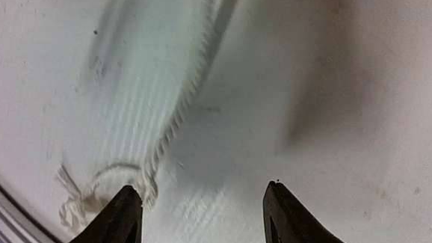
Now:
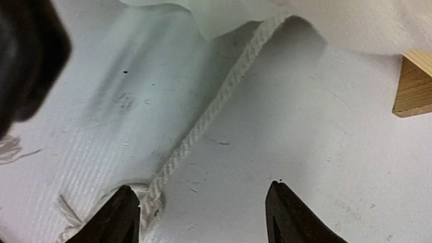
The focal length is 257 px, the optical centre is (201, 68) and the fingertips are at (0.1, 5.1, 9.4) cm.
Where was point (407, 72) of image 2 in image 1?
out of view
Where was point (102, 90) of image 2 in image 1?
[77, 57]
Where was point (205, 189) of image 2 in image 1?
[194, 165]
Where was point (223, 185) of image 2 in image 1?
[215, 163]
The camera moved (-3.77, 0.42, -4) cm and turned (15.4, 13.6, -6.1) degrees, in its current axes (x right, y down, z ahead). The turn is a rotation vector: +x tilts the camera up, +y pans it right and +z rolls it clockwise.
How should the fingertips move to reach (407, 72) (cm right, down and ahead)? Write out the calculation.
Match in image 1: out of view, so can't triangulate
Depth by eye: about 14.9 cm
Right of the camera: about 15.3 cm
Down from the camera: about 0.3 cm
Offset = (right, down, depth) - fingertips = (15.3, 0.3, 14.9) - (0.1, 5.1, 9.4) = (15.2, -4.8, 5.5) cm
If I closed now, would that point be between the fingertips? no
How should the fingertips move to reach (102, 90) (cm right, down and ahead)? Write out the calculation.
Match in image 1: (77, 57)
Lens distortion: large, but it mostly cancels out here
Without the rotation = (77, 57) rotated by (-15.4, -13.6, 6.1) degrees = (-15, 112)
Shift in x = -15 - 102 = -117 px
Pixels from centre = -15 - 201 = -216 px
Depth = (focal length * move right - pixels from centre * move ahead) / shift = (257 * (-3.77) - (-216) * (-4)) / (-117) = (-968.89 - 864) / (-117) = -1832.89 / (-117) = 15.7 cm
Right of the camera: about -6.3 cm
Down from the camera: about 1.4 cm
Offset = (right, down, depth) - fingertips = (-6.3, 1.4, 15.7) - (0.1, 5.1, 9.4) = (-6.4, -3.7, 6.3) cm
If I closed now, would that point be between the fingertips? no
